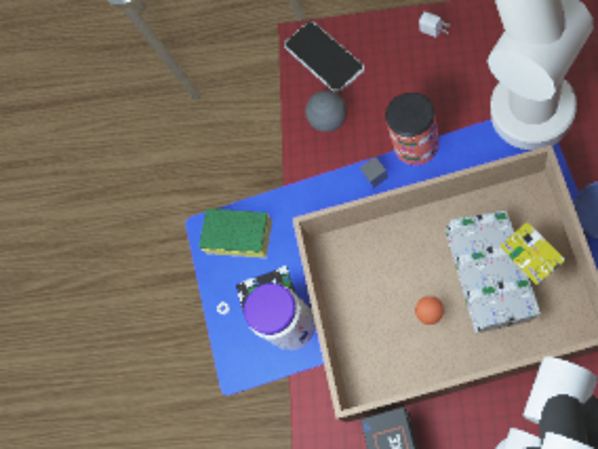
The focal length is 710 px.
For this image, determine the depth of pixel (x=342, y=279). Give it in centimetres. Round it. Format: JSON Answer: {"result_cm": 110}
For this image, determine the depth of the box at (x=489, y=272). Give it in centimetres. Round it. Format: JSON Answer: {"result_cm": 99}
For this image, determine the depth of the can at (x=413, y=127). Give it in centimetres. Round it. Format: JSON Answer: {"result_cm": 103}
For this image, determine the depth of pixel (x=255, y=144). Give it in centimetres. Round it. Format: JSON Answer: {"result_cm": 208}
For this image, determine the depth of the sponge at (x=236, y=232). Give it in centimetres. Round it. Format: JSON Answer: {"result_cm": 113}
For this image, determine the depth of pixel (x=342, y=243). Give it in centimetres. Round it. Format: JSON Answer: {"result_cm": 112}
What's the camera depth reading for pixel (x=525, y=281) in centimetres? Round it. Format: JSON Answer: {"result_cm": 98}
